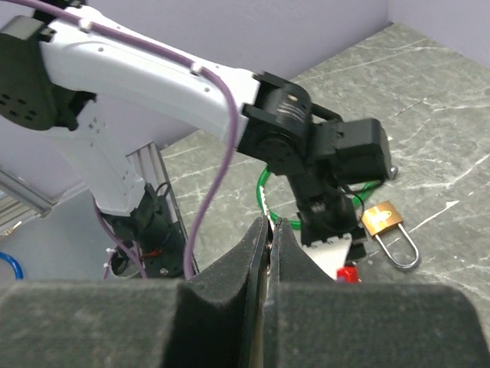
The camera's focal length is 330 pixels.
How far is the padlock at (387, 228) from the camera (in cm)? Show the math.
Actual span ~ 11.3 cm
Opposite edges: (372, 207), (416, 266)
Apparent span = sqrt((416 - 372)**2 + (266 - 207)**2) = 74 px
Distance = focal length * actual span / apparent span = 330 * 11.3 / 74 = 50.4 cm
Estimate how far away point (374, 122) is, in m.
0.336
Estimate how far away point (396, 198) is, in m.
0.567
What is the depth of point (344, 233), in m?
0.406
